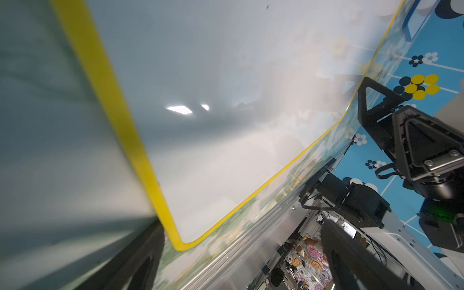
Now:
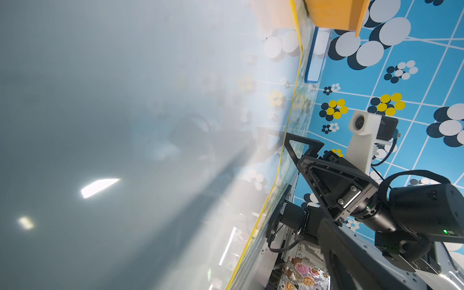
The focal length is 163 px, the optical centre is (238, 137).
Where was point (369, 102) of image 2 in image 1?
out of view
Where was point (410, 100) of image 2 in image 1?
out of view
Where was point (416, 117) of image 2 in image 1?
out of view
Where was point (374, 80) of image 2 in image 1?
out of view
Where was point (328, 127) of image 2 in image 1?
hidden
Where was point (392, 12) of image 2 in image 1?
out of view
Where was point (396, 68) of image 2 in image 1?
out of view
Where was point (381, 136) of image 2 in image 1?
out of view
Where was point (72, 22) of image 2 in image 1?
out of view
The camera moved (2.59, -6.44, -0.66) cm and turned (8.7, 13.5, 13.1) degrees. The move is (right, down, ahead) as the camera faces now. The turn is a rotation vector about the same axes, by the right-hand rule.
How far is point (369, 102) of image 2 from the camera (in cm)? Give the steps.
Same point in image 1: out of view, so can't triangulate
Estimated depth ≈ 60.7 cm
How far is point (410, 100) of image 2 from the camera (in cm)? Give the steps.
Same point in image 1: out of view, so can't triangulate
Estimated depth ≈ 55.1 cm
